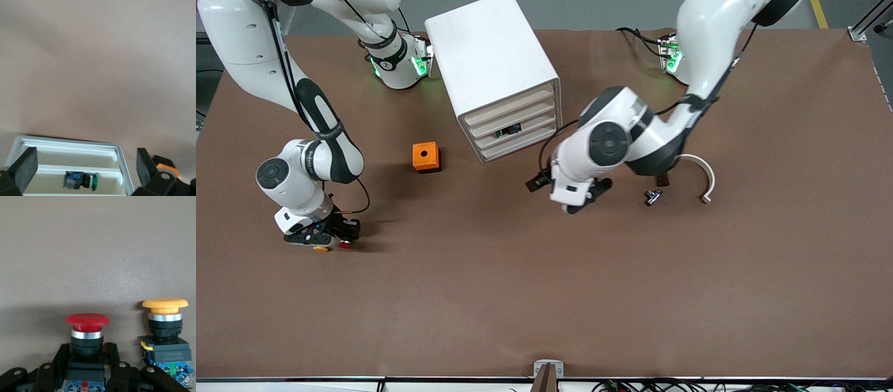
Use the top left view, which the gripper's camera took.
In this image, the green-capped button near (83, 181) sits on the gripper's left.
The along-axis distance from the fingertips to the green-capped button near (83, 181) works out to 21.4cm.
